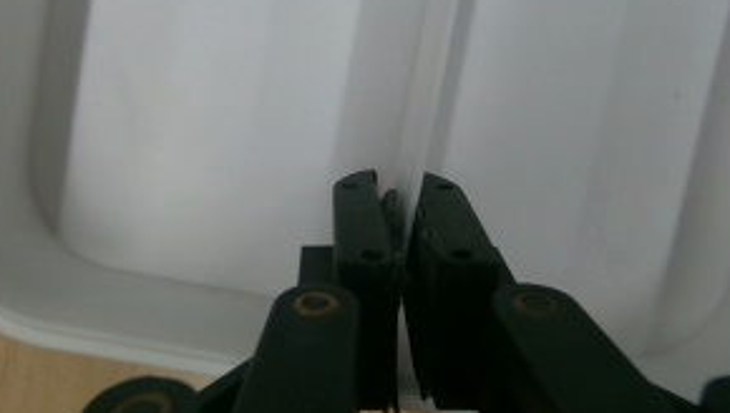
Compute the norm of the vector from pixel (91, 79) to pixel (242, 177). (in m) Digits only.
0.058

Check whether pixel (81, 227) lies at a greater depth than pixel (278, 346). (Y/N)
Y.

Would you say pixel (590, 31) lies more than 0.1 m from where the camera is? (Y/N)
Y.

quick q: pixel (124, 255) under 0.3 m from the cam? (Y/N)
Y.

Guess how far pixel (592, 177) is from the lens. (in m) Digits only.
0.194

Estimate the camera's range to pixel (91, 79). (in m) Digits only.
0.172

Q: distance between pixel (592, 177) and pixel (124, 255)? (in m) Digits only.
0.163

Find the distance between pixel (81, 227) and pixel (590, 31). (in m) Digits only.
0.183

